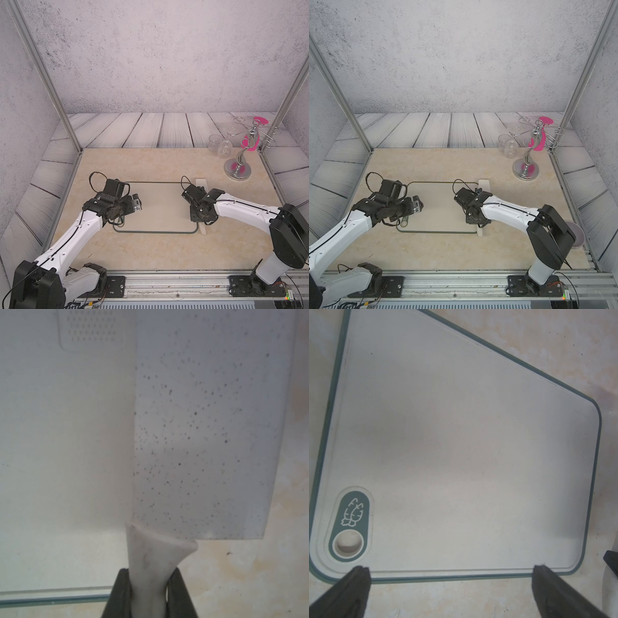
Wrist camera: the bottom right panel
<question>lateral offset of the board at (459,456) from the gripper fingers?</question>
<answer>0.022 m right</answer>
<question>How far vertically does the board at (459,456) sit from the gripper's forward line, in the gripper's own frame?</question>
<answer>0.002 m up</answer>
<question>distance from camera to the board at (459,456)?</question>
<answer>0.215 m</answer>
